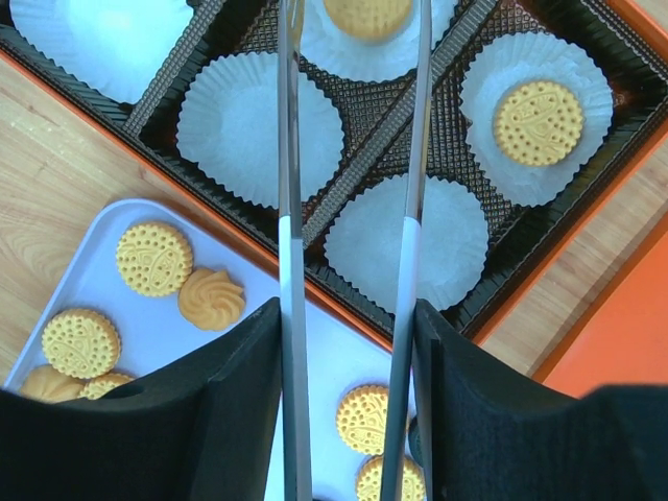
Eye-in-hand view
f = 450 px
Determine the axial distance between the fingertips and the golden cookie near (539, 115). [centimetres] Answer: Roughly 13.6 centimetres ahead of the tips.
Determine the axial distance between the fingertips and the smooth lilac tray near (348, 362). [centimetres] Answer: Roughly 5.3 centimetres ahead of the tips.
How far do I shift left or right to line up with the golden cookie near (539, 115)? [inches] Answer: I'd say 4.0 inches right.
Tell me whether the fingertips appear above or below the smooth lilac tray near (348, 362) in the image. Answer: The fingertips appear above the smooth lilac tray near (348, 362) in the image.
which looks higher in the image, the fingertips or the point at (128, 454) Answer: In the image, the fingertips appear higher than the point at (128, 454).
